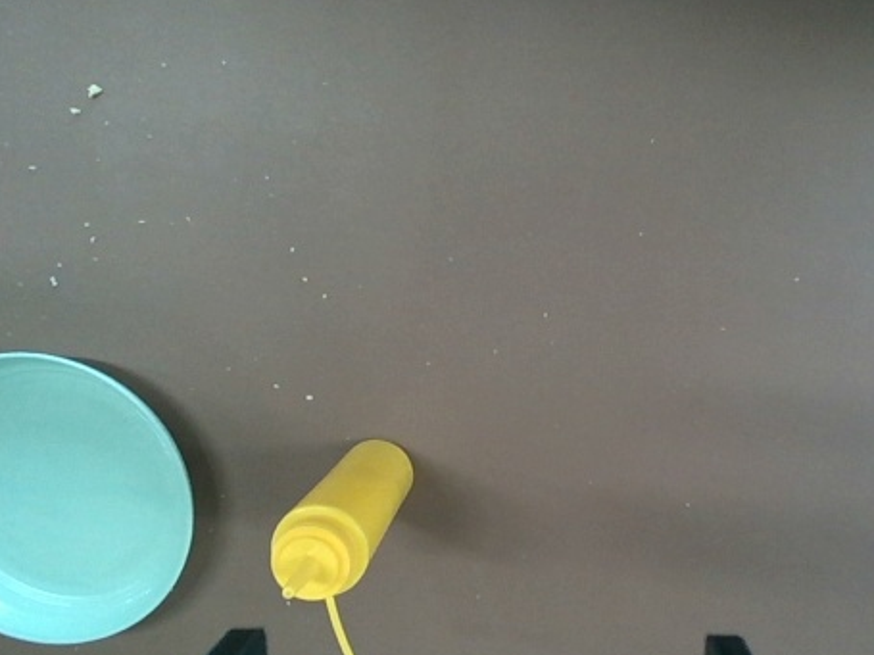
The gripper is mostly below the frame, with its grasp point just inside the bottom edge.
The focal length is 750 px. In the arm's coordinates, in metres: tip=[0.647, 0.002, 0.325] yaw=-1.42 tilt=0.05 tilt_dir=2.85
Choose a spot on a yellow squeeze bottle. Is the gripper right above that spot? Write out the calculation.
Yellow squeeze bottle: pixel (327, 540)
Spot straight below the gripper: (531, 393)
Error right in the picture ≈ -0.094 m
Error up in the picture ≈ -0.045 m
Picture right, in the arm's axes = (cos(yaw), sin(yaw)) = (cos(-1.42), sin(-1.42)) = (0.150, -0.989)
Picture up, in the arm's axes = (-sin(yaw), cos(yaw)) = (0.989, 0.150)
Move = error right × picture right + error up × picture up = -0.094 × (0.150, -0.989) + (-0.045) × (0.989, 0.150) = (-0.059, 0.086) m
Goal = tip + move = (0.647, 0.002) + (-0.059, 0.086) = (0.588, 0.088) m
Distance to move = √((-0.059)² + 0.086²) = 0.104 m
Lined up (within 0.02 m)? 0.104 ≥ 0.02, so no
